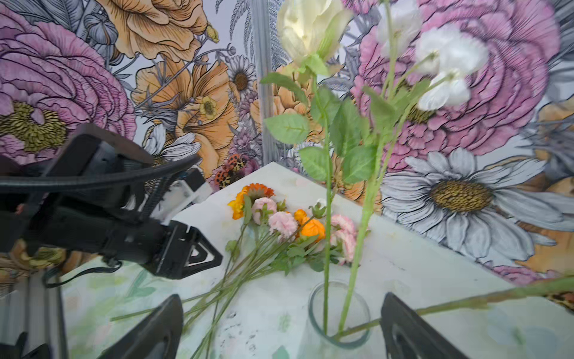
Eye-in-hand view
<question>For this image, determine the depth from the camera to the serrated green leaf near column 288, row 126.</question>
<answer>Depth: 23.3 cm.</answer>
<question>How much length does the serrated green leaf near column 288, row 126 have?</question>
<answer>4.8 cm or so.</answer>
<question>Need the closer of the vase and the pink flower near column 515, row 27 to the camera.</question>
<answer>Going with the vase.</answer>
